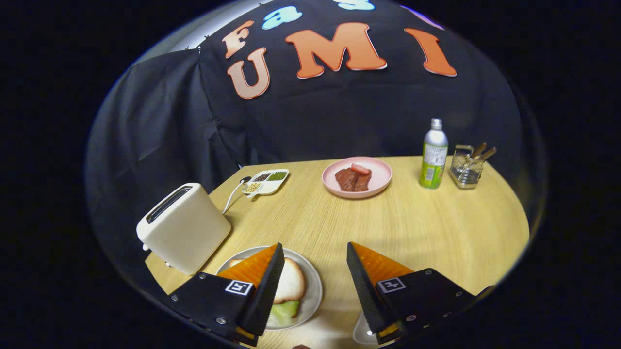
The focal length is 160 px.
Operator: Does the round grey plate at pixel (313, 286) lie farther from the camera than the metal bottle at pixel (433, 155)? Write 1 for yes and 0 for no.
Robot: 0
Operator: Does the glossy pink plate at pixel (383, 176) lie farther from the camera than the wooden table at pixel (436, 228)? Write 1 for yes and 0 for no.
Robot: 1
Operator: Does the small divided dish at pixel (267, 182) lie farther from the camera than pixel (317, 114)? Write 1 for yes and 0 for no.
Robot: 0
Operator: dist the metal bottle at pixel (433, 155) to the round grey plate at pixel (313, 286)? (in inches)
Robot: 14.8 inches
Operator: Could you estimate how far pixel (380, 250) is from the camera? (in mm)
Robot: 240 millimetres
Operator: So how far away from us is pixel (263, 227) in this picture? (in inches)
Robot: 14.3 inches
